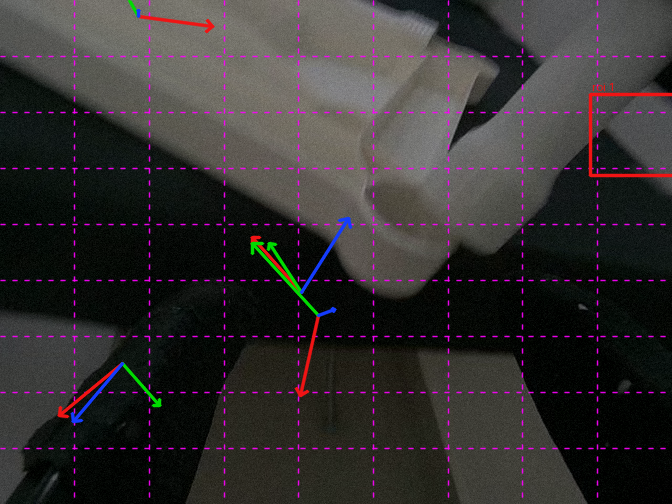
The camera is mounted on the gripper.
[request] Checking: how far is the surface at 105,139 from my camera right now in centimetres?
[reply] 23.7
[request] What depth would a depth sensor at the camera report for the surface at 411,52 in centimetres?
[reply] 44.0
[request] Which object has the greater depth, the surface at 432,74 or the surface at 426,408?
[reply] surface at 426,408
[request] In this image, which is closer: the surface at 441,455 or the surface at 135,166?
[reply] surface at 135,166
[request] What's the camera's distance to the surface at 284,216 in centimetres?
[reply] 23.6
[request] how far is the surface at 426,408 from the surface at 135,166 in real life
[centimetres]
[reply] 80.6
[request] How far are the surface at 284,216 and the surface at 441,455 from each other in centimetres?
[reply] 76.4
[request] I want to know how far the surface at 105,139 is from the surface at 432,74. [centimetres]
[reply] 32.9
